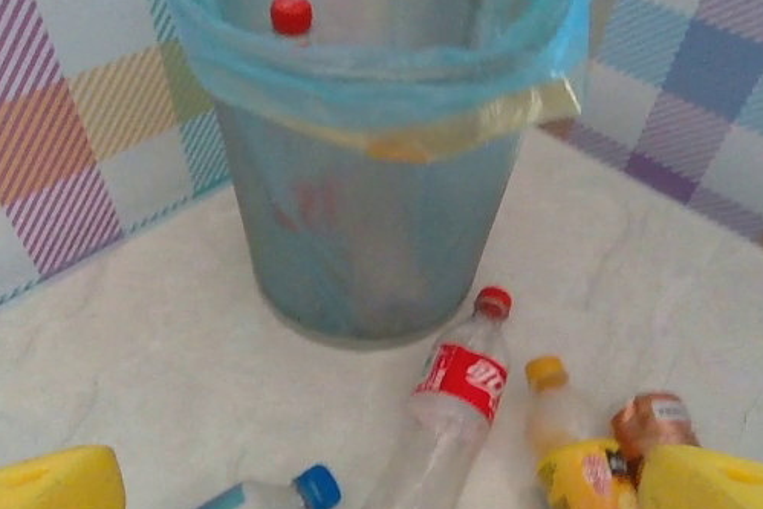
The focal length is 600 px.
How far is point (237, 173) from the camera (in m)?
0.432
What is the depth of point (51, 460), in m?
0.084
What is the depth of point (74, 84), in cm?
49.9
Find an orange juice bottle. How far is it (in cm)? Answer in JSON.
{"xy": [584, 474], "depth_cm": 39.5}
